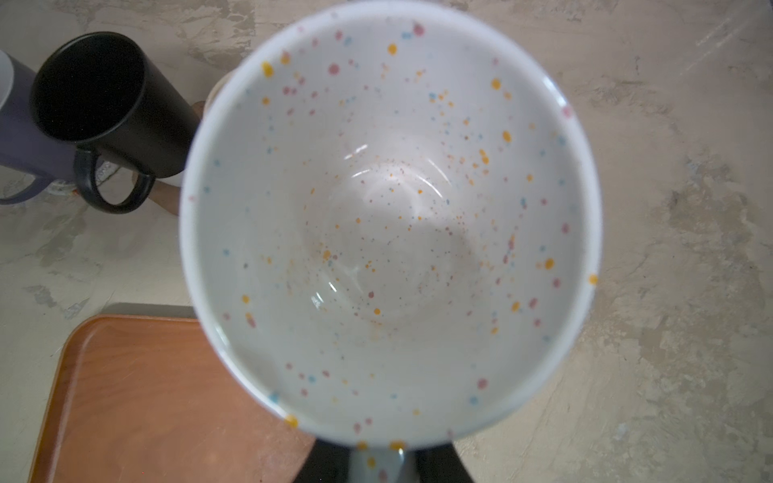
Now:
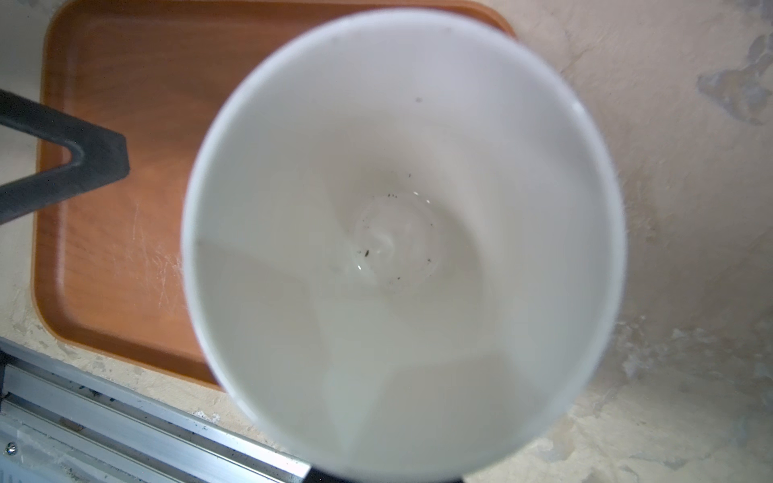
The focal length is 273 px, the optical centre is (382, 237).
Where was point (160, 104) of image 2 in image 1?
[152, 383]
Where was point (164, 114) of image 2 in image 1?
[154, 391]
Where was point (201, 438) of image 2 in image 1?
out of view
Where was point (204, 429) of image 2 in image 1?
out of view
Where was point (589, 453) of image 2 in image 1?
out of view
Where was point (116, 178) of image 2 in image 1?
moved
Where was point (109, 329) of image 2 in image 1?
out of view
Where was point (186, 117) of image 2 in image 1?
[172, 392]
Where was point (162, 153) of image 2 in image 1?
[149, 422]
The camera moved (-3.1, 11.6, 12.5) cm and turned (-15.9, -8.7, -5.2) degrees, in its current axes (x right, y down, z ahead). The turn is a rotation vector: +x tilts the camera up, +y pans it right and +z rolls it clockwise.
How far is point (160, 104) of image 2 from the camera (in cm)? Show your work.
In image 1: (152, 383)
Lens distortion: small, but non-square pixels can throw off triangulation
Depth by eye ≈ 18.3 cm
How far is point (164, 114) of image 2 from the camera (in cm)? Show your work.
In image 1: (154, 391)
Lens distortion: small, but non-square pixels can throw off triangulation
Depth by eye ≈ 18.3 cm
